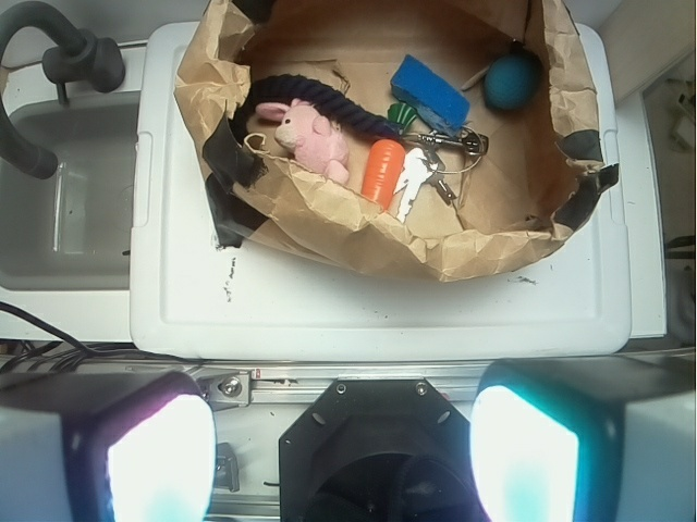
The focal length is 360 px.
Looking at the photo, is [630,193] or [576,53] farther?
[630,193]

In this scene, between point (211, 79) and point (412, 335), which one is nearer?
point (211, 79)

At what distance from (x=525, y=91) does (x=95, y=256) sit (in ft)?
1.25

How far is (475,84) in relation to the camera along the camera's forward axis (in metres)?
0.29

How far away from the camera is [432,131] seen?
0.29 meters

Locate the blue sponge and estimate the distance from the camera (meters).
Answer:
[430,91], 0.279 meters

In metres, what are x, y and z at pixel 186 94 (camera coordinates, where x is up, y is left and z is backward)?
(0.098, 0.082, -0.198)

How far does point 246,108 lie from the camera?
29.3cm

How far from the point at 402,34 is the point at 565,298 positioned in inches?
10.23

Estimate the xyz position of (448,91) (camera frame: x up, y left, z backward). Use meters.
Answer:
(0.139, -0.093, -0.279)

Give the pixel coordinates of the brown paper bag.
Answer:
[359,223]

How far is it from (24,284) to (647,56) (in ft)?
1.83

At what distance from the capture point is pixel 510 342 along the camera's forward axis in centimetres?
28.0

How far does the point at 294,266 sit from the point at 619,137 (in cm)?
30.2

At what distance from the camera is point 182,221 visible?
291mm

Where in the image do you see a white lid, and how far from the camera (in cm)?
(370,306), 28.4 cm

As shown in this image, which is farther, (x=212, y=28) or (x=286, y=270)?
(x=286, y=270)

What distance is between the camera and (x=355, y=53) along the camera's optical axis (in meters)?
0.30

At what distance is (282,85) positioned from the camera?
287mm

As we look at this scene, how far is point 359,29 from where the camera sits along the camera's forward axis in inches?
11.66
